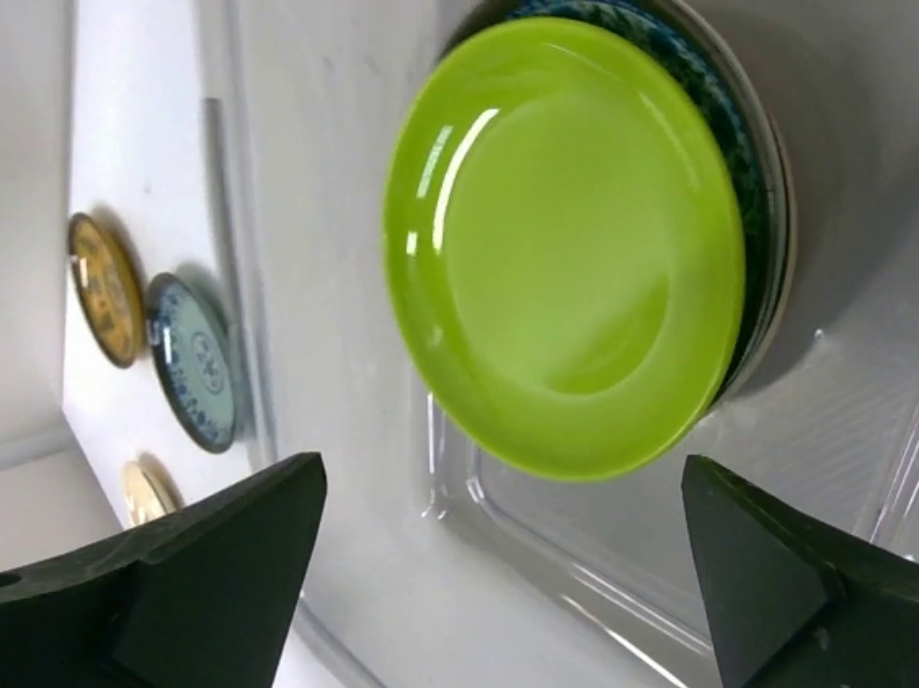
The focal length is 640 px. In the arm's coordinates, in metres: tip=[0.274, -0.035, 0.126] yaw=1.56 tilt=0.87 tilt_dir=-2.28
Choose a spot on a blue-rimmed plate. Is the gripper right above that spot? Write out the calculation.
Blue-rimmed plate: pixel (707, 90)
Where the gripper would land: (657, 391)
Error right in the picture ≈ 0.009 m
Error up in the picture ≈ 0.084 m
Picture right, in the arm's axes = (cos(yaw), sin(yaw)) = (cos(1.56), sin(1.56)) = (0.011, 1.000)
Picture up, in the arm's axes = (-sin(yaw), cos(yaw)) = (-1.000, 0.011)
Move = error right × picture right + error up × picture up = 0.009 × (0.011, 1.000) + 0.084 × (-1.000, 0.011) = (-0.084, 0.010) m
Target = tip + move = (0.274, -0.035) + (-0.084, 0.010) = (0.190, -0.025) m
Distance to move = √((-0.084)² + 0.010²) = 0.085 m
Lined up (within 0.02 m)? 0.085 ≥ 0.02, so no
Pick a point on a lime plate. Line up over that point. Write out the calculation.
Lime plate: pixel (570, 245)
Where the gripper would land: (657, 391)
Error right in the picture ≈ -0.036 m
Error up in the picture ≈ 0.041 m
Picture right, in the arm's axes = (cos(yaw), sin(yaw)) = (cos(1.56), sin(1.56)) = (0.011, 1.000)
Picture up, in the arm's axes = (-sin(yaw), cos(yaw)) = (-1.000, 0.011)
Move = error right × picture right + error up × picture up = -0.036 × (0.011, 1.000) + 0.041 × (-1.000, 0.011) = (-0.041, -0.036) m
Target = tip + move = (0.274, -0.035) + (-0.041, -0.036) = (0.233, -0.071) m
Distance to move = √((-0.041)² + (-0.036)²) = 0.055 m
Lined up before moving (within 0.02 m)? 0.055 ≥ 0.02, so no
